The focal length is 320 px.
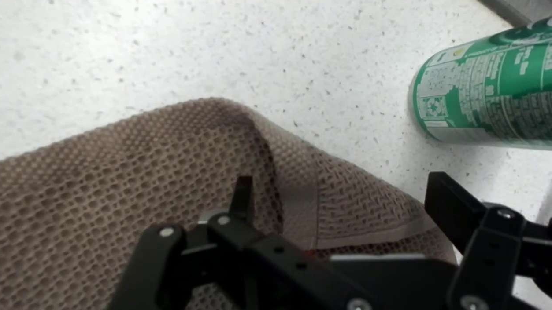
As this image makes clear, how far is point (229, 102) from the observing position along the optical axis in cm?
14.9

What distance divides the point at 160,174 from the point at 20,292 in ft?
0.26

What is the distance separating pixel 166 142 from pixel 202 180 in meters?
0.03

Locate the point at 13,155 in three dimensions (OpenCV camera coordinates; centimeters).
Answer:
(-11.6, 0.0, 14.3)

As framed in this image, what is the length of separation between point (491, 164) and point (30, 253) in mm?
266

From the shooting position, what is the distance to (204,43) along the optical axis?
160 mm

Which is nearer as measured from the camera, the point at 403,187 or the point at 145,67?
the point at 145,67

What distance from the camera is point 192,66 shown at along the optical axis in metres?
0.16

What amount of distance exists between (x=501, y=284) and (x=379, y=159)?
0.399ft

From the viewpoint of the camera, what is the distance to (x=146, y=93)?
15.5 cm

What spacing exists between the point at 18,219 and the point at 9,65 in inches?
2.62

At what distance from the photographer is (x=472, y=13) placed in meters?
0.20

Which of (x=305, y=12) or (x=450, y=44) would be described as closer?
(x=305, y=12)

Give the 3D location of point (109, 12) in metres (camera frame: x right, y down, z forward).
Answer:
(-0.076, -0.065, 0.147)

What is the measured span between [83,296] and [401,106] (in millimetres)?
196

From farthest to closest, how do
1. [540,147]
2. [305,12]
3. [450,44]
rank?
[450,44], [305,12], [540,147]

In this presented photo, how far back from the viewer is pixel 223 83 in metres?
0.16

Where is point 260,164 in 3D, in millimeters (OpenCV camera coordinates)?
(-8, 5, 169)

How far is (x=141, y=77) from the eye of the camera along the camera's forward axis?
0.504ft

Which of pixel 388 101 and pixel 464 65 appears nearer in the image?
pixel 464 65

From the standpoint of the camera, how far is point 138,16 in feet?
0.49

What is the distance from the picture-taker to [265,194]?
6.76 inches

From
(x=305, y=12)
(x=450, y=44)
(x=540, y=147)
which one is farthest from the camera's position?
(x=450, y=44)
